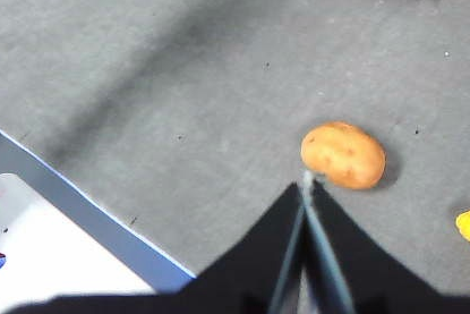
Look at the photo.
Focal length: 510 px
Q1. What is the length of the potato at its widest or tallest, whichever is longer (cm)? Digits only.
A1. 8.7

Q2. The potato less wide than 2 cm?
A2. no

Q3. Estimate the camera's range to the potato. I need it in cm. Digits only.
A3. 50.9

